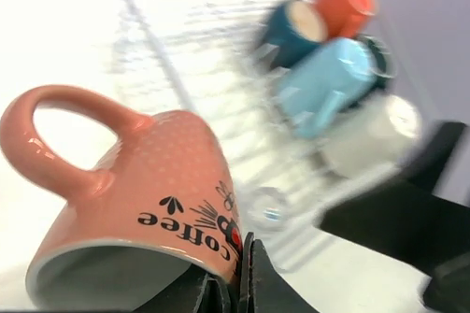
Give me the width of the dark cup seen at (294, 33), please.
The dark cup seen at (294, 33) is roughly 69 millimeters across.
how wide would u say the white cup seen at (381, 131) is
From the image, the width of the white cup seen at (381, 131) is estimated at 81 millimeters.
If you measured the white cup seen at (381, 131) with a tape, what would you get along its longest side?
Judging from the image, the white cup seen at (381, 131) is about 133 millimeters long.
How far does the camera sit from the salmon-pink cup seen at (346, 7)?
Along the camera's viewing axis, the salmon-pink cup seen at (346, 7) is 490 millimeters out.
